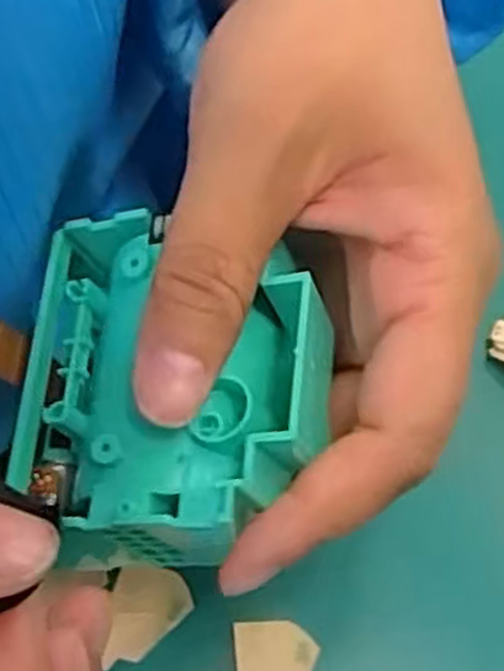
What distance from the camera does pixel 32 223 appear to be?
207 millimetres

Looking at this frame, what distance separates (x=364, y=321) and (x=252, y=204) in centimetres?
3.5

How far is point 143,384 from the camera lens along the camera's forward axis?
180 millimetres

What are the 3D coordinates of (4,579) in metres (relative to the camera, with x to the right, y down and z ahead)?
(-0.038, 0.037, 0.135)

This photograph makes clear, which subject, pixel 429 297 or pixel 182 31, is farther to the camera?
pixel 182 31

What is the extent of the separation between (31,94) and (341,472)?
0.10m

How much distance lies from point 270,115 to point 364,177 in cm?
2.2

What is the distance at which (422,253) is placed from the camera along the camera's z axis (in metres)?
0.18

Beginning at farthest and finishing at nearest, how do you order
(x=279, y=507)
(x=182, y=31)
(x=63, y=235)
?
(x=182, y=31) → (x=63, y=235) → (x=279, y=507)

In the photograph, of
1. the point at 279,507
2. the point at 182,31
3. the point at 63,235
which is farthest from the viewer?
the point at 182,31

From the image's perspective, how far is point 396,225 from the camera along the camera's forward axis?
0.19m

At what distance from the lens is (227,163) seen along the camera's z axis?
0.18 m

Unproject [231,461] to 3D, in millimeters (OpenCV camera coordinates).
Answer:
(-4, 26, 185)

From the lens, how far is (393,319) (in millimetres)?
185

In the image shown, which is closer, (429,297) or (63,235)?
(429,297)

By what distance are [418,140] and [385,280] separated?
0.03m

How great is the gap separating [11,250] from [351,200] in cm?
7.4

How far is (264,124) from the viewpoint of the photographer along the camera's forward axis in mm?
184

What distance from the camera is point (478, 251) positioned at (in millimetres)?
186

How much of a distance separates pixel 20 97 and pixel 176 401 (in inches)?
2.76

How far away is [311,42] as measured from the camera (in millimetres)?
191

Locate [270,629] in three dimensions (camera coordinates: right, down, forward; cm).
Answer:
(0.6, 8.6, 25.6)

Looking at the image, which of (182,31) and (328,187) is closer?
(328,187)
